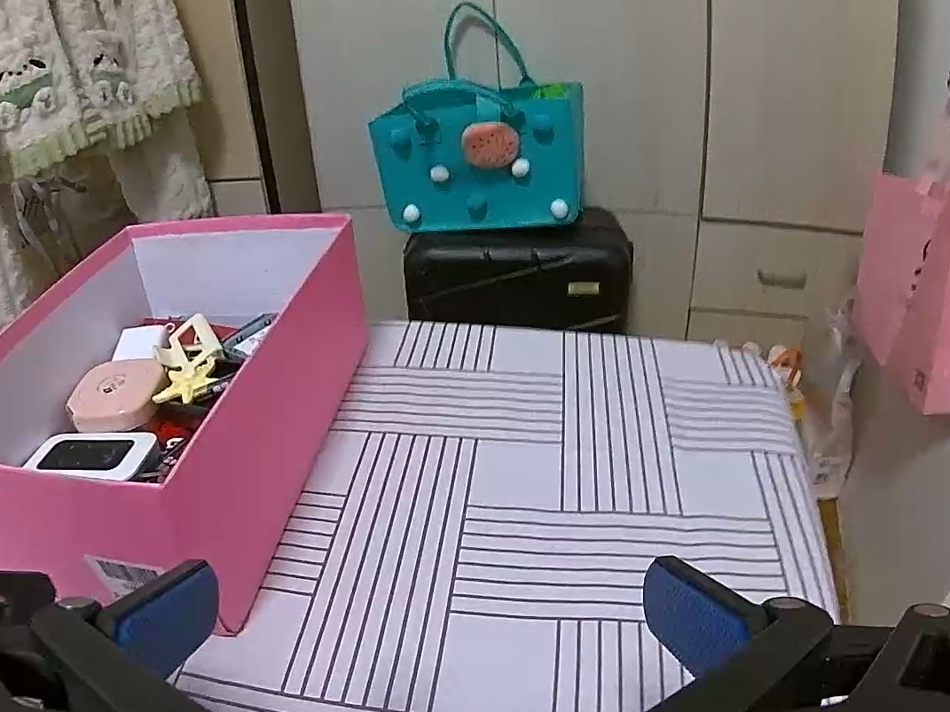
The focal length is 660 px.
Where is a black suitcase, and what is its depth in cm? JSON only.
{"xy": [518, 272], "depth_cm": 97.5}
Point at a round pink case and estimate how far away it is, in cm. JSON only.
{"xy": [114, 396], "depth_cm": 43.4}
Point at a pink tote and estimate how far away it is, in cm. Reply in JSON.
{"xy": [935, 299], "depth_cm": 63.7}
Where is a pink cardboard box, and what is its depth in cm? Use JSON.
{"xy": [225, 476], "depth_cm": 29.9}
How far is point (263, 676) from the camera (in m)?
0.30
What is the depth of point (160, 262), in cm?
51.5
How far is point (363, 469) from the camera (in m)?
0.41
